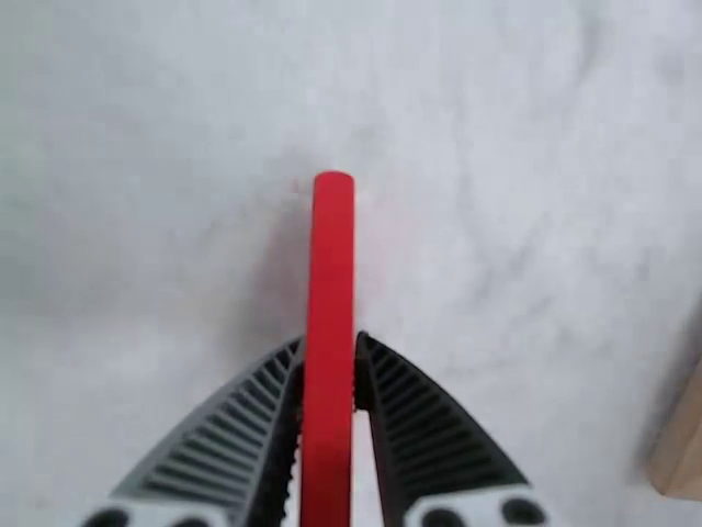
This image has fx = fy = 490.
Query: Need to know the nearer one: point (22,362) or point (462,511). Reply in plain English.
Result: Point (462,511) is nearer the lens.
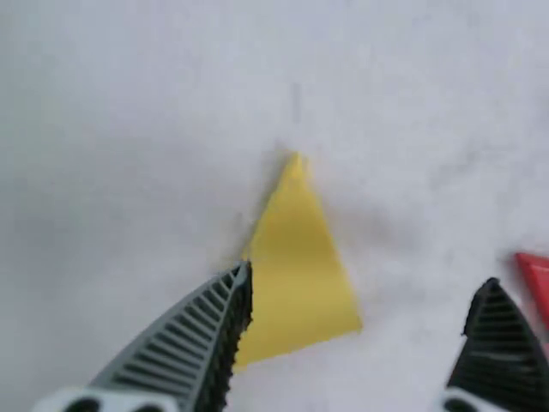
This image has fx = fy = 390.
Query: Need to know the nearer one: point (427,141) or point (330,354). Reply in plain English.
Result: Point (427,141) is nearer the lens.
